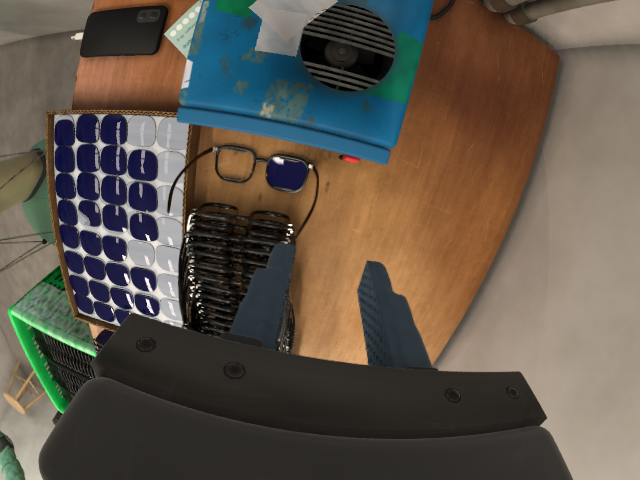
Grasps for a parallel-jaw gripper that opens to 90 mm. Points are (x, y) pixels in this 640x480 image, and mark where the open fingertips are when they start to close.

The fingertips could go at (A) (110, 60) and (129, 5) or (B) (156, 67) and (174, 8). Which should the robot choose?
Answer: A

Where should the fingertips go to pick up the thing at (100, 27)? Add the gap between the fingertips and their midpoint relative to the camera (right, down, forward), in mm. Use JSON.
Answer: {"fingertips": [[110, 61], [122, 6]], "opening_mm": 90, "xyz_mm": [-298, -303, 277]}

